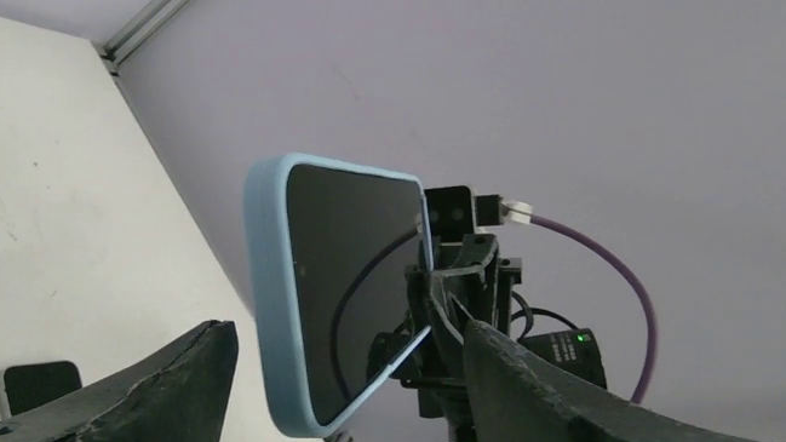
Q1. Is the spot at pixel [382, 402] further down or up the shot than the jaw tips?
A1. Down.

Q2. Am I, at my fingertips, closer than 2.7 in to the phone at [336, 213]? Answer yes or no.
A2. Yes.

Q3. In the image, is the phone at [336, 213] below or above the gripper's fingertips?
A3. Above.

